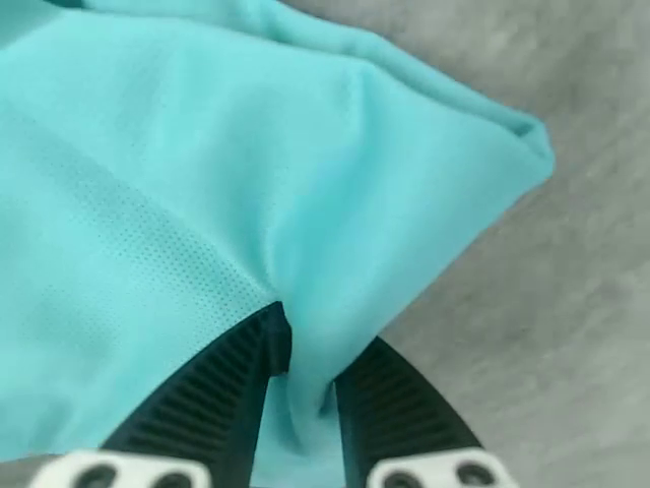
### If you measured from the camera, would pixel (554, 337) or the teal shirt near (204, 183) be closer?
the teal shirt near (204, 183)

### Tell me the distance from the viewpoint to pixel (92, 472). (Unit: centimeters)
around 7.0cm

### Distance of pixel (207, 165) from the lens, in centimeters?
around 12.3cm

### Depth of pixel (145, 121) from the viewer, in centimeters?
around 11.8cm

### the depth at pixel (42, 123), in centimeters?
around 11.7cm

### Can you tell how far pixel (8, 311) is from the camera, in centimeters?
around 13.2cm

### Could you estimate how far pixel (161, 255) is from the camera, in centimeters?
around 13.1cm

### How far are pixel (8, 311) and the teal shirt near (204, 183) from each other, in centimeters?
around 6.9cm

